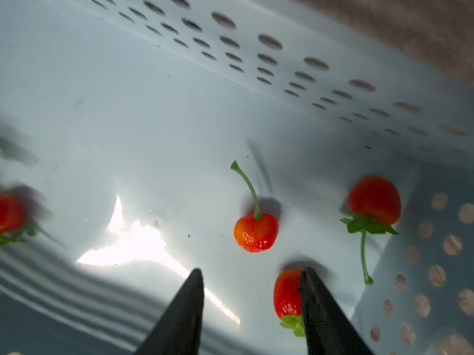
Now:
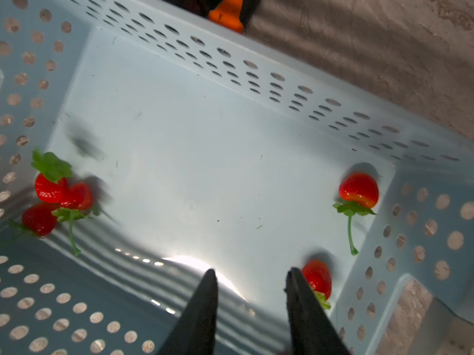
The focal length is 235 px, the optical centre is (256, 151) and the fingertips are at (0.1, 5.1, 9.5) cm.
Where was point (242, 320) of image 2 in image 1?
out of view
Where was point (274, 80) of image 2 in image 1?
[265, 50]
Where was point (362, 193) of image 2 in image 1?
[379, 205]
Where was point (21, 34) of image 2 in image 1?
out of view
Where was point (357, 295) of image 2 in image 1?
[372, 333]
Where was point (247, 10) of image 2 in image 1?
out of view
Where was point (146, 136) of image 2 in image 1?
[91, 130]
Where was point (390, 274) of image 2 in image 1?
[422, 320]
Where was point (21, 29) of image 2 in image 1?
out of view
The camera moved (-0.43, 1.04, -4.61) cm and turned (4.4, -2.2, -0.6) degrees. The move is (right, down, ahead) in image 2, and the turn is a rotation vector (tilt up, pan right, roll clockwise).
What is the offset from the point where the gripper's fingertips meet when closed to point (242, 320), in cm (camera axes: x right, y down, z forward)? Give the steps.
In image 1: out of view, so can't triangulate
Depth by eye ≈ 18.9 cm
Right of the camera ≈ -1.1 cm
Down from the camera ≈ 12.7 cm
From the fingertips = (right, down, depth) − fingertips = (-1.1, 12.7, 18.9) − (0.1, 5.1, 9.5) = (-1.2, 7.6, 9.4) cm
Between the fingers? no
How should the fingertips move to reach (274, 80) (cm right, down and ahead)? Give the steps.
In image 1: (265, 50)
Lens distortion: small
Corrected for the turn = (265, 50) rotated by (-4.4, 2.2, 0.6) degrees = (275, 71)
Shift in y = 71 − 80 = -9 px, too small to triangulate
Depth by eye ≈ 12.2 cm
Right of the camera ≈ 1.0 cm
Down from the camera ≈ -3.4 cm
From the fingertips = (right, down, depth) − fingertips = (1.0, -3.4, 12.2) − (0.1, 5.1, 9.5) = (0.9, -8.5, 2.7) cm
Between the fingers? no
